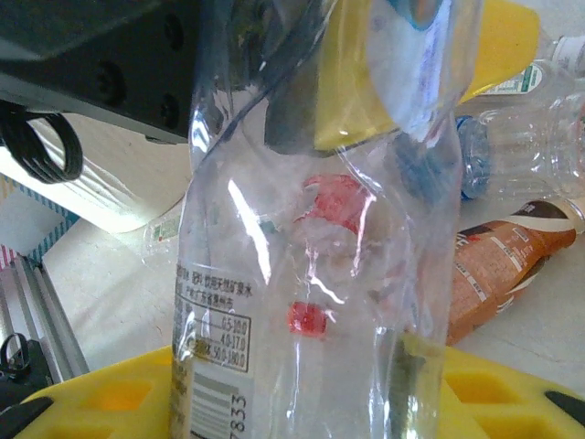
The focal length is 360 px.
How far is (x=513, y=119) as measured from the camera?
23.2 centimetres

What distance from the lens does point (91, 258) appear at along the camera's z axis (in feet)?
1.615

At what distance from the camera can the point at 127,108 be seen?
0.199ft

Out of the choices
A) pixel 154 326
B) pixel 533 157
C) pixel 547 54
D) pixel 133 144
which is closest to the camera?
pixel 533 157

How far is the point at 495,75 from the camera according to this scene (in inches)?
3.76

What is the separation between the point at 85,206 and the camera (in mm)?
436

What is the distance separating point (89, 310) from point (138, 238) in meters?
0.105

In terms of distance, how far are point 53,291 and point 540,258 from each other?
56.1cm

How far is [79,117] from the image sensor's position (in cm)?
35.3

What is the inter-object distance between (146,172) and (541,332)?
0.408 metres

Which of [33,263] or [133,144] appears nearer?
[133,144]

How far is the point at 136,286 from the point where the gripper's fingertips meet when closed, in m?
0.378

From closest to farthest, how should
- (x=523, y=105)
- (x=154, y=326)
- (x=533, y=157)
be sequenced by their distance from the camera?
(x=533, y=157) < (x=523, y=105) < (x=154, y=326)

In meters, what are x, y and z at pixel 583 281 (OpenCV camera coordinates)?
(0.195, 0.040, 0.235)

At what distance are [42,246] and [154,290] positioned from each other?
334 mm

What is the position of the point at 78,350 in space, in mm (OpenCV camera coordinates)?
(-240, 148, 406)

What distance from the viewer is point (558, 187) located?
0.719ft

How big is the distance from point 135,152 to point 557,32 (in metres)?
0.461

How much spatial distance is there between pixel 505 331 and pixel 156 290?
0.337 metres

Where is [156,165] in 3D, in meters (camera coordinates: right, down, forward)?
(-0.158, -0.067, 0.432)

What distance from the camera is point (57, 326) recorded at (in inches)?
17.61

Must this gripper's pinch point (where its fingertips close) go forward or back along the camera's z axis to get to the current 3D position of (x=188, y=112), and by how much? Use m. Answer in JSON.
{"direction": "back", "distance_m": 0.018}

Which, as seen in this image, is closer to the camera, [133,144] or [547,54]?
[547,54]

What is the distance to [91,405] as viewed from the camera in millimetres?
66

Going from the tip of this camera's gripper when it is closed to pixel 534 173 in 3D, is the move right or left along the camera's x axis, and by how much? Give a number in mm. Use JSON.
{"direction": "right", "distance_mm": 151}

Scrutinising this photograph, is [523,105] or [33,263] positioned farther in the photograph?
[33,263]

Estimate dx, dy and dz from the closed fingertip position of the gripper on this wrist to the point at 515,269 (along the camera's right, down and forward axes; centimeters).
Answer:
(13.6, -0.6, 12.1)
